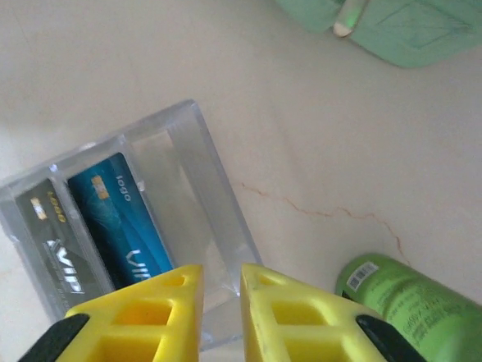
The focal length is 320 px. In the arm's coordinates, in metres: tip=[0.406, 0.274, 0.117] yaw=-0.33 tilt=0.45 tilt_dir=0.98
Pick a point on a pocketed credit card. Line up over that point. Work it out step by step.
Pocketed credit card: at (106, 193)
Spot straight below the gripper: (201, 215)
Offset right in the picture ≈ -0.046 m
Offset up in the picture ≈ 0.019 m
Picture right, in the arm's axes = (cos(yaw), sin(yaw)) = (cos(-0.33), sin(-0.33)) = (0.946, -0.324)
Picture up, in the arm's axes = (-sin(yaw), cos(yaw)) = (0.324, 0.946)
Move = offset right × picture right + offset up × picture up = -0.046 × (0.946, -0.324) + 0.019 × (0.324, 0.946) = (-0.037, 0.033) m
Goal = tip + move = (0.406, 0.274) + (-0.037, 0.033) = (0.369, 0.307) m
Length of the move = √((-0.037)² + 0.033²) = 0.050 m
Lined up already (within 0.02 m)? 0.050 ≥ 0.02, so no
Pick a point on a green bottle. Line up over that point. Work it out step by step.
Green bottle: at (441, 323)
Spot straight below the gripper: (201, 215)
Offset right in the picture ≈ 0.094 m
Offset up in the picture ≈ -0.032 m
Picture right, in the arm's axes = (cos(yaw), sin(yaw)) = (cos(-0.33), sin(-0.33)) = (0.946, -0.324)
Picture up, in the arm's axes = (-sin(yaw), cos(yaw)) = (0.324, 0.946)
Move = offset right × picture right + offset up × picture up = 0.094 × (0.946, -0.324) + (-0.032) × (0.324, 0.946) = (0.079, -0.061) m
Goal = tip + move = (0.406, 0.274) + (0.079, -0.061) = (0.485, 0.213) m
Length of the move = √(0.079² + (-0.061)²) = 0.100 m
Lined up already (within 0.02 m)? 0.100 ≥ 0.02, so no
